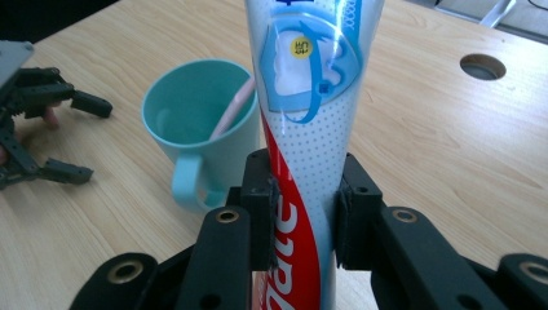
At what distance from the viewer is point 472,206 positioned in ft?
0.81

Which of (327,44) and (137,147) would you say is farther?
(137,147)

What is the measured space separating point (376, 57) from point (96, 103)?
34.7 cm

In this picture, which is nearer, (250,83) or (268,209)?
(268,209)

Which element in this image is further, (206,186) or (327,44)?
(206,186)

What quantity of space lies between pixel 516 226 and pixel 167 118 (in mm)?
308

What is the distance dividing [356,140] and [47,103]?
33.5cm

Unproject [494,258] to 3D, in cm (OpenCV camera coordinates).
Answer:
(17.7, 8.4, 22.3)

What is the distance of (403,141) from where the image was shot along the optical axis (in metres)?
0.29

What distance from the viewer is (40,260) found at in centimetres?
25.2

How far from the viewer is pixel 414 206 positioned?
0.25 meters

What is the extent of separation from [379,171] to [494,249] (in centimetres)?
10.9

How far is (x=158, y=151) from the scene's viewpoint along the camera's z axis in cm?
30.8

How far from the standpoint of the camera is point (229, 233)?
2.51 inches

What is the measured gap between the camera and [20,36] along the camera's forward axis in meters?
0.98

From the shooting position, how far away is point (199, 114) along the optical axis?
26.3 centimetres

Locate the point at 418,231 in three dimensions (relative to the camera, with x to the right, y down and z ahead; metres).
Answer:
(0.033, 0.018, 0.065)
